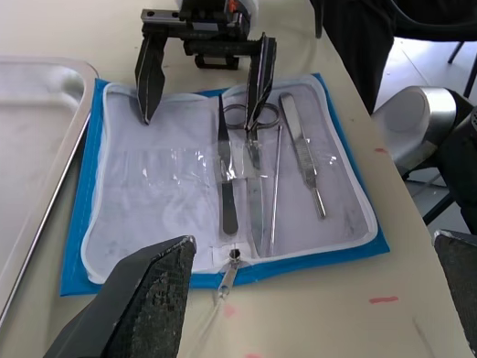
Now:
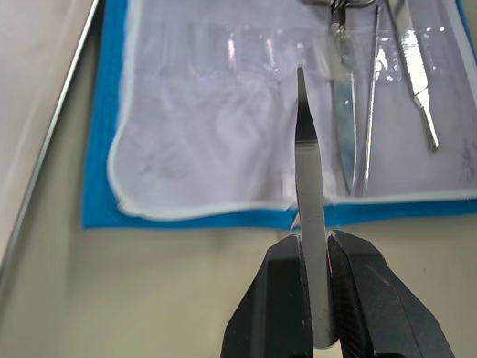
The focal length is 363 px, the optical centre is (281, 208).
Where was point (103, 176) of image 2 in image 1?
[77, 259]
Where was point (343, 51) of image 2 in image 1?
[254, 158]
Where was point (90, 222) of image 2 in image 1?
[66, 292]
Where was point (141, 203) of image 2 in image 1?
[105, 275]
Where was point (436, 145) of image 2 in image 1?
[324, 213]
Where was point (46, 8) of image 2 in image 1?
[42, 150]
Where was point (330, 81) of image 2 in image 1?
[245, 178]
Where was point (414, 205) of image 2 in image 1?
[310, 258]
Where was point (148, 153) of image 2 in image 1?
[111, 240]
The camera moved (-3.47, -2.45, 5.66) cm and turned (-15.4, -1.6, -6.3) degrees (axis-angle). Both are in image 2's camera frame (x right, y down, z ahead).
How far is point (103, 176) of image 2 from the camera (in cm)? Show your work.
Match in image 1: (77, 259)
Lens distortion: small
With the camera's turn undone = (77, 259) rotated by (15.4, 1.6, 6.3) degrees = (90, 139)
Shift in y = 139 - 176 = -37 px
Pixels from centre = 139 - 208 = -69 px
Depth = (focal length * move down - pixels from centre * move ahead) / shift = (363 * (-2.45) - (-69) * 5.66) / (-37) = (-889.35 - (-390.54)) / (-37) = -498.81 / (-37) = 13.5 cm
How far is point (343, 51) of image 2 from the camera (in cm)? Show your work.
Match in image 1: (254, 158)
Lens distortion: small
With the camera's turn undone = (254, 158) rotated by (15.4, 1.6, 6.3) degrees = (274, 50)
Shift in x = 274 - 343 = -69 px
Pixels from centre = 274 - 281 = -7 px
Depth = (focal length * move right - pixels from centre * move ahead) / shift = (363 * (-3.47) - (-7) * 5.66) / (-69) = (-1259.61 - (-39.62)) / (-69) = -1219.99 / (-69) = 17.7 cm
